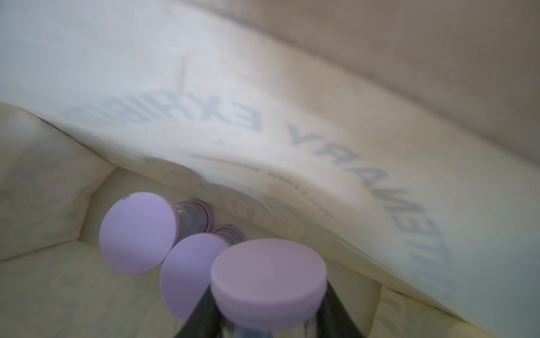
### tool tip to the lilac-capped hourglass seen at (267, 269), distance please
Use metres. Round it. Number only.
0.03

